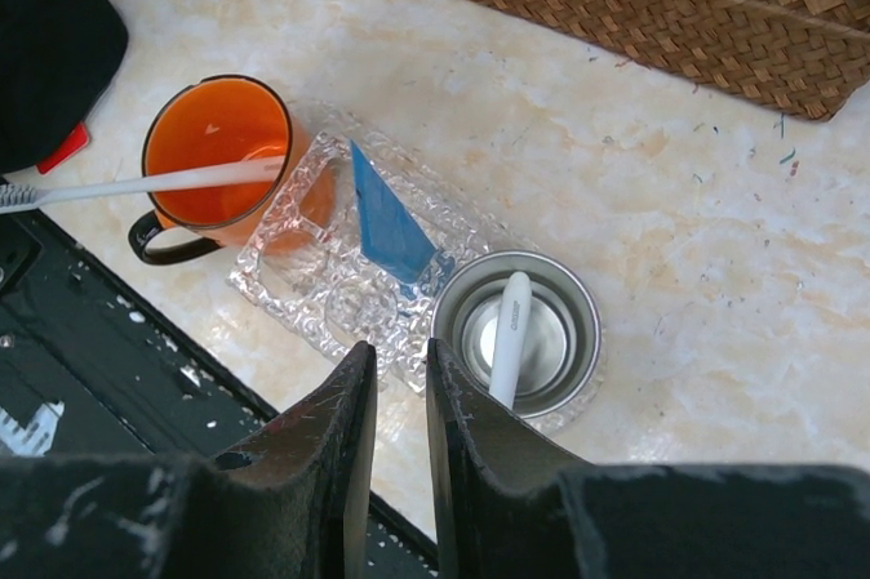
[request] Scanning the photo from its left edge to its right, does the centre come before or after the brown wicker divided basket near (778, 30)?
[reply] before
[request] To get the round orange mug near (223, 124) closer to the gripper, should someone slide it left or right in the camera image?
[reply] right
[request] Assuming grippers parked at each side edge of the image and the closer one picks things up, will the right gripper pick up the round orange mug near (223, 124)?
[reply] no
